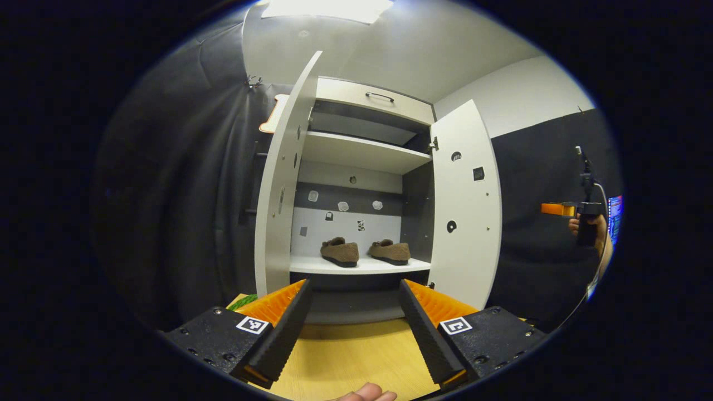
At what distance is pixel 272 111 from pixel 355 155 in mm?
570

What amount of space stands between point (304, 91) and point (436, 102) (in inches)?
90.69

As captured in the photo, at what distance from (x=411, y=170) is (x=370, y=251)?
44.3cm

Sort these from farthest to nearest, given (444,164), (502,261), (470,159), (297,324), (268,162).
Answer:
(502,261), (444,164), (470,159), (268,162), (297,324)

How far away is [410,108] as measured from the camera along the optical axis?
620 millimetres

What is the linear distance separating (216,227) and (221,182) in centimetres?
23.4

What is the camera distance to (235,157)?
2.307 ft

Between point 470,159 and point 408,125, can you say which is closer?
point 470,159

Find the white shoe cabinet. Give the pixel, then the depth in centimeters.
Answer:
(362, 153), 64.8 centimeters

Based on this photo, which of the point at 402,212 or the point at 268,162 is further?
the point at 402,212

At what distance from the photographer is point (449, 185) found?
511mm

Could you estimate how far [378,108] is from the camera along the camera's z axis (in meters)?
0.583

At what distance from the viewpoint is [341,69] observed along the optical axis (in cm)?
147.5

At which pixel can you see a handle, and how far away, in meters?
(379, 97), 0.592 meters

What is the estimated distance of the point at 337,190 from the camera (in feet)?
2.503

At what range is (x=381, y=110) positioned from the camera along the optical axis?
0.589 meters

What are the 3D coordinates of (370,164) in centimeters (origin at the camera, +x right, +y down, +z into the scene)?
(6.1, -19.2, 74.5)

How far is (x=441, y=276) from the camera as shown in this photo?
0.470m

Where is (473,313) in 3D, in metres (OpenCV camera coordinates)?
(0.065, 0.070, 0.064)
